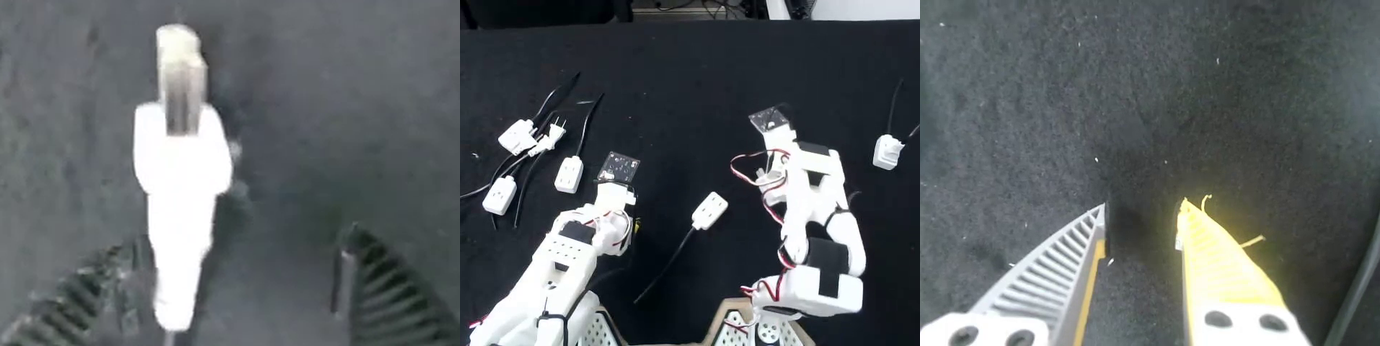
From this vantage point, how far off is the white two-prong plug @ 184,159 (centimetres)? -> 10.5 centimeters
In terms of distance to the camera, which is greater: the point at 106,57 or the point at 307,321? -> the point at 307,321
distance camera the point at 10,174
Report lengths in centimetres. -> 11.9 centimeters
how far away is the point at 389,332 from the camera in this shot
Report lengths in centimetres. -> 9.7 centimeters
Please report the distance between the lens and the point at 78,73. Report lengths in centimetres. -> 11.2 centimeters
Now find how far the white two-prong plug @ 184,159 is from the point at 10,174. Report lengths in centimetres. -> 3.7 centimeters
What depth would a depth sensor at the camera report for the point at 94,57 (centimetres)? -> 11.1 centimeters
